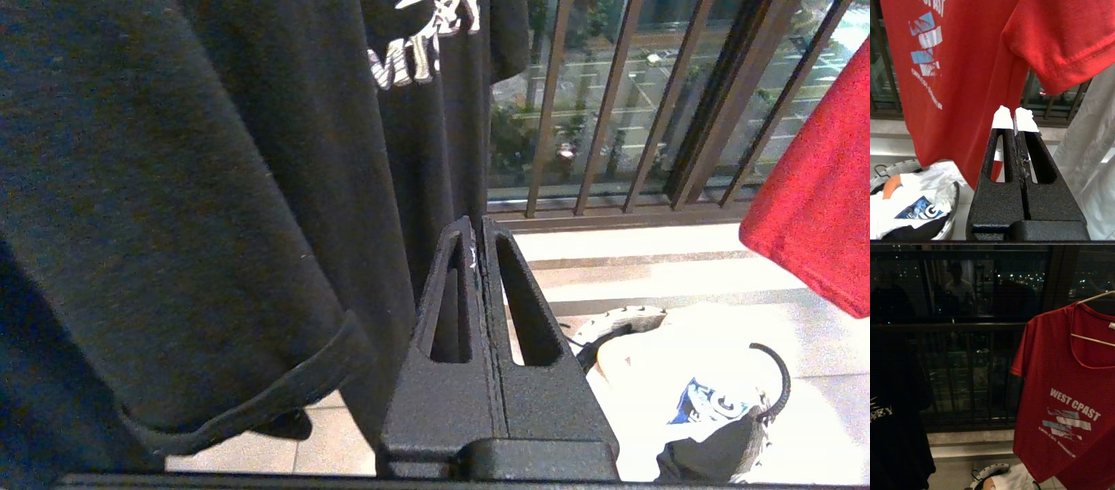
The distance from the camera to the spot at pixel (667, 468) exceeds that to the spot at pixel (809, 133) by 18 cm.
A straight line from the spot at pixel (353, 464) to the spot at pixel (667, 468) would be 67 cm long.
The distance separating the spot at pixel (830, 108) and the spot at pixel (809, 133) is roughly 4 cm.
The spot at pixel (353, 464) is at a depth of 105 cm.
Seen from the camera, the spot at pixel (631, 328) lies at a depth of 96 cm.
